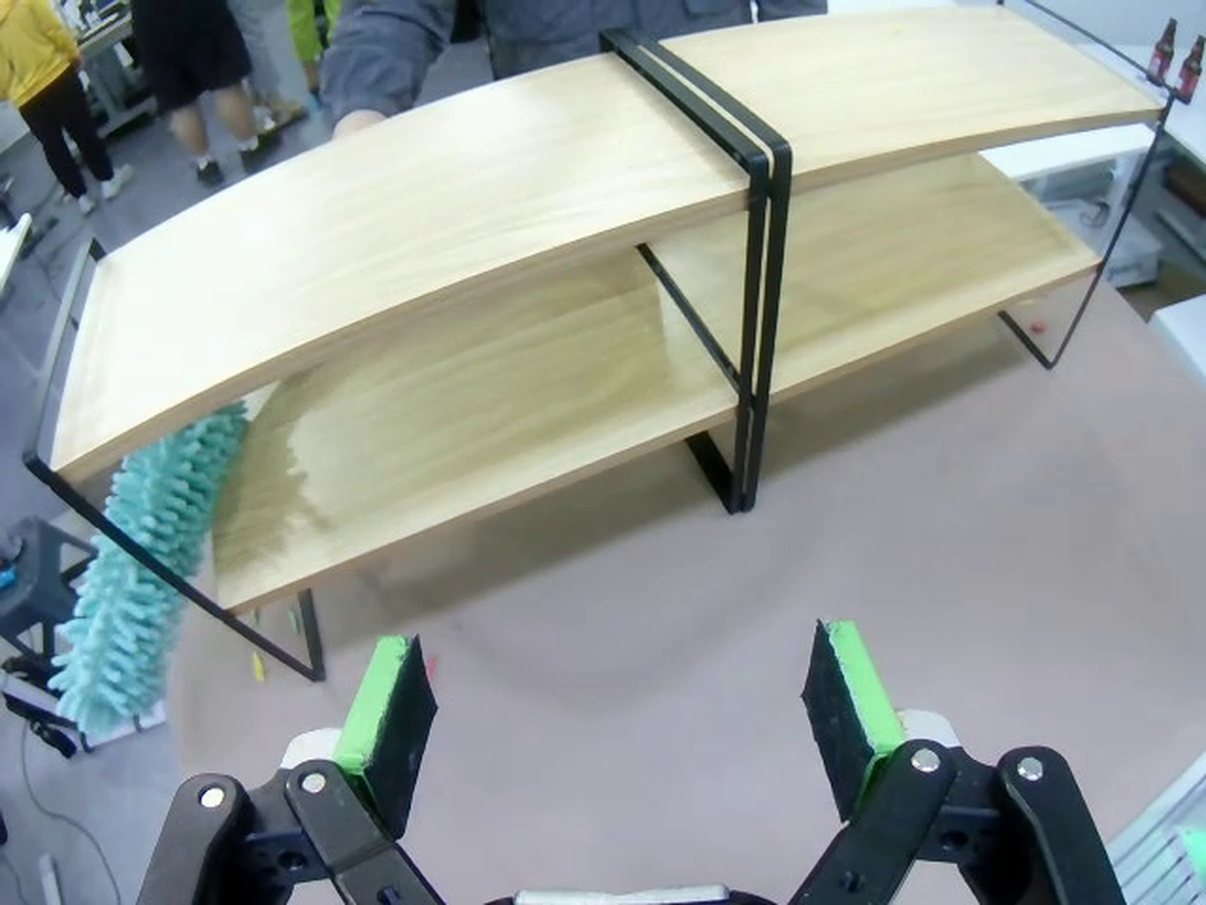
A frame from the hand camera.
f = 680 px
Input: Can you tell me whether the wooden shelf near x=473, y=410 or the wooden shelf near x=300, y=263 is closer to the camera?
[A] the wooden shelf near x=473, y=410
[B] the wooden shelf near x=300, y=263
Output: [B] the wooden shelf near x=300, y=263
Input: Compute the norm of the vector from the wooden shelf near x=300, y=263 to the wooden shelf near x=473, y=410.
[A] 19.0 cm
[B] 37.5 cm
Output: [A] 19.0 cm
